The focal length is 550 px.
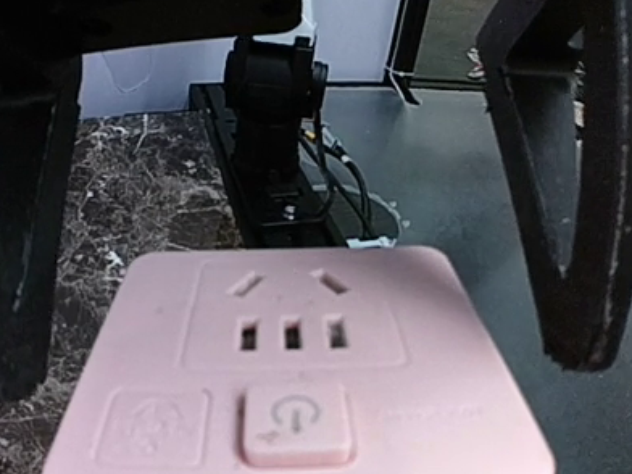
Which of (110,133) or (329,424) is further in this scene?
(110,133)

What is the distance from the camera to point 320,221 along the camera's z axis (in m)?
0.498

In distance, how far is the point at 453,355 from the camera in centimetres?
7.4

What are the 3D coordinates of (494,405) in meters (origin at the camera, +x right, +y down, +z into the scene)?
(0.023, 0.021, 0.066)

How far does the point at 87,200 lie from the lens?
0.480 metres

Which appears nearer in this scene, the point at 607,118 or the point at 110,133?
the point at 607,118

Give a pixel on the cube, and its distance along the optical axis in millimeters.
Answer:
[299, 410], 62 millimeters

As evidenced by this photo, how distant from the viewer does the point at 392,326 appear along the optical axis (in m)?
0.080

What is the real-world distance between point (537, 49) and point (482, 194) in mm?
504

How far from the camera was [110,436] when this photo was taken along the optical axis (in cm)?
6.0

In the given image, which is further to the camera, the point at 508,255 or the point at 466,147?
the point at 466,147

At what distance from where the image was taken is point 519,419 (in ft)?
0.207

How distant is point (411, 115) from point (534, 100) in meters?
0.632

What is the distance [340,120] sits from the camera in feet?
2.183

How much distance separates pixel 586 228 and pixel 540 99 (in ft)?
0.126

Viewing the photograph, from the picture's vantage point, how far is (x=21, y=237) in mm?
86

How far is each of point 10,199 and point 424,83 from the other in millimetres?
791

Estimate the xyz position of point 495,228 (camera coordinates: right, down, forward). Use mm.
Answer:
(180, -9, 536)
